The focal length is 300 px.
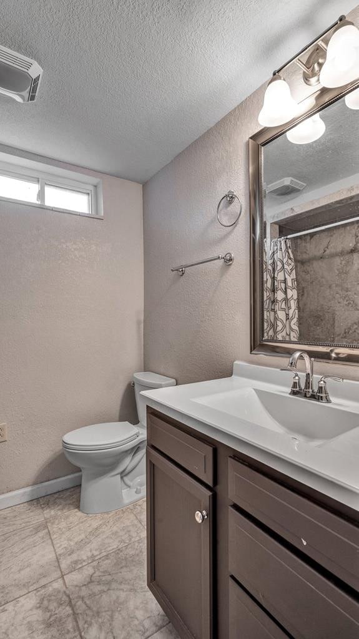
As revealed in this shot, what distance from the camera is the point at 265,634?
2.25 ft

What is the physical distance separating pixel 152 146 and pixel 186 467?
185 centimetres

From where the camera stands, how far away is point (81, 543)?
1.55m

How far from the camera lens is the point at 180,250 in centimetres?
199

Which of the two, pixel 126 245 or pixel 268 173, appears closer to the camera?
pixel 268 173

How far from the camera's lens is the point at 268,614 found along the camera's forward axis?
682mm

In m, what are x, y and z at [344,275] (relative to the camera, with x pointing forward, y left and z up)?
(1.07, -0.58, 0.16)

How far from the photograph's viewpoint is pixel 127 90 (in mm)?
1463

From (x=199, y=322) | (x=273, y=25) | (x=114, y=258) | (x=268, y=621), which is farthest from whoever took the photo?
(x=114, y=258)

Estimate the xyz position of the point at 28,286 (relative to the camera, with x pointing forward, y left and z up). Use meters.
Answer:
(1.96, 0.98, 0.22)

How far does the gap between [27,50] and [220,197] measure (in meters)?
1.04

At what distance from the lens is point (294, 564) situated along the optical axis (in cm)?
61

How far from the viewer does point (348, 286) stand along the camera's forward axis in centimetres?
106

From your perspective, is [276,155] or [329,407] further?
[276,155]

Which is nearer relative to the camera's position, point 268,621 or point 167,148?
point 268,621

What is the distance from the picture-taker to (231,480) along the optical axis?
0.78 meters

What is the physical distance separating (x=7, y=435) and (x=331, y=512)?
193 cm

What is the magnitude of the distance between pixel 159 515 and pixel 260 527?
21.2 inches

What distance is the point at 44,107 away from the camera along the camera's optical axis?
1.57 m

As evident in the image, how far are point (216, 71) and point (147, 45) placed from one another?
1.02ft

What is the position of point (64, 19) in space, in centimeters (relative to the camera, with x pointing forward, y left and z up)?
(113, 43, 112)

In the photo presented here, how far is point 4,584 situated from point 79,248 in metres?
1.86

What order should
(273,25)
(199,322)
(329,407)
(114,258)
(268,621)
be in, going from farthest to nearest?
(114,258), (199,322), (273,25), (329,407), (268,621)
